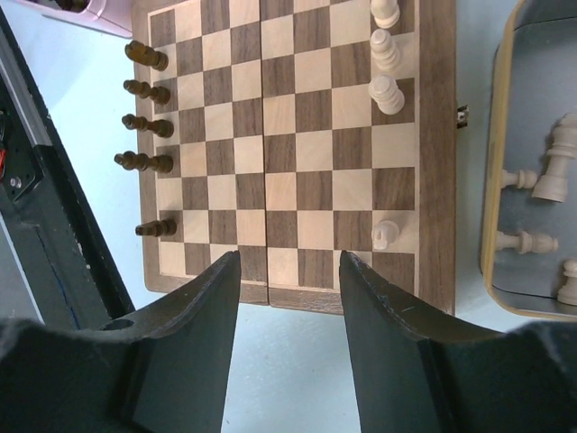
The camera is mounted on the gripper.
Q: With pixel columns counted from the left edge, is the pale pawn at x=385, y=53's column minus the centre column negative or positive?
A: Positive.
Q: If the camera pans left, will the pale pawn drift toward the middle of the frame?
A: No.
